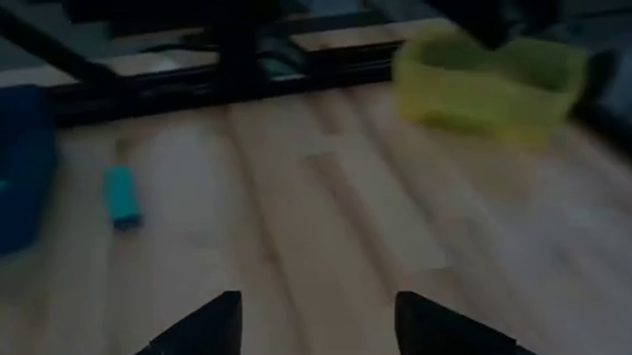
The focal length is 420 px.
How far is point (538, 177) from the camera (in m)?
0.41
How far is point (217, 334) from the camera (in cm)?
7.8
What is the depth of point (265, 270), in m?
0.34
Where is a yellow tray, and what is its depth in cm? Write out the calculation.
Pixel: (500, 94)
Edges: (393, 65), (574, 101)
Apparent size = √((574 − 393)² + (101 − 65)²) = 185 px
Actual size ≈ 18.3 cm
Depth = focal length × actual size ÷ apparent size = 420 × 18.3 ÷ 185 = 41.5 cm
